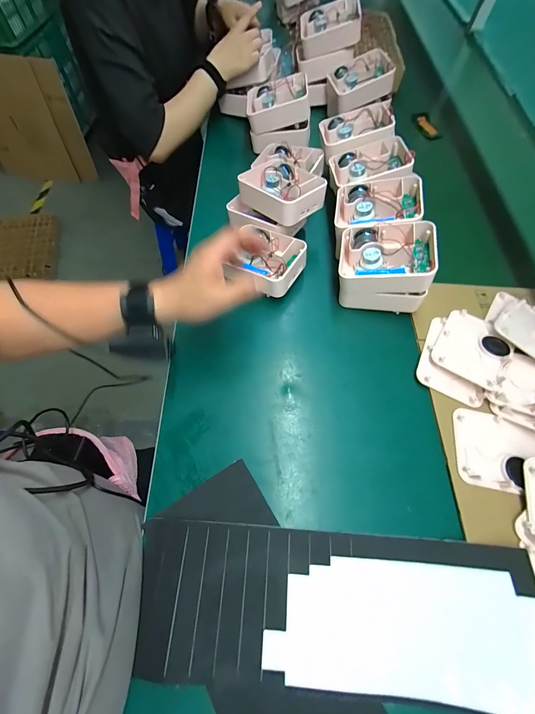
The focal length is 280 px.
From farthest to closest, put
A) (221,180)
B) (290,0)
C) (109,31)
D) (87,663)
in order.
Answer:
(290,0) > (221,180) > (109,31) > (87,663)

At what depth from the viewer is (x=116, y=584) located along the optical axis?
10.92 inches

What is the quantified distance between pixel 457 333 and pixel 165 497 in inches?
18.95

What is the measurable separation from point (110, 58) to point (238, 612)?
0.887 m

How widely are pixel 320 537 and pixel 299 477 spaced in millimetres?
70

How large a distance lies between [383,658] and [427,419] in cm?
30.9

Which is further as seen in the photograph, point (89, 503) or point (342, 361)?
point (342, 361)

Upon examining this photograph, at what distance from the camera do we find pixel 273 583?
0.318 meters

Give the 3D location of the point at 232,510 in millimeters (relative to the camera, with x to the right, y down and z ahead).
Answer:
(-44, 191, 349)

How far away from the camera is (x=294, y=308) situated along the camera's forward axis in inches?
18.58

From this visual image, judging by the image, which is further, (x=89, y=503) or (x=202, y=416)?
(x=202, y=416)

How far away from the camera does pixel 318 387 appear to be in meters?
0.416

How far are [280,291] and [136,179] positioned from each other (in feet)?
2.291

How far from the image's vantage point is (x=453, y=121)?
3.572 feet

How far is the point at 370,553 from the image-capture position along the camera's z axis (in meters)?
0.328

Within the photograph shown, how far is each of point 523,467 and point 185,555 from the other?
424 mm

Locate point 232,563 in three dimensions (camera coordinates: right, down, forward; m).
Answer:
(-0.040, 0.239, 0.326)

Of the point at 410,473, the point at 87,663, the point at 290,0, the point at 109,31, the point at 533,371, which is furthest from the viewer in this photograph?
the point at 290,0

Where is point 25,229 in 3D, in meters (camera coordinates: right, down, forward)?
(-1.193, -0.627, 1.382)

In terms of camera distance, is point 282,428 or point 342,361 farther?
point 342,361

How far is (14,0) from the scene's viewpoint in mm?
1171

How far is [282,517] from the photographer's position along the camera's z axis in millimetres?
345

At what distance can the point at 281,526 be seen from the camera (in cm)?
34.0
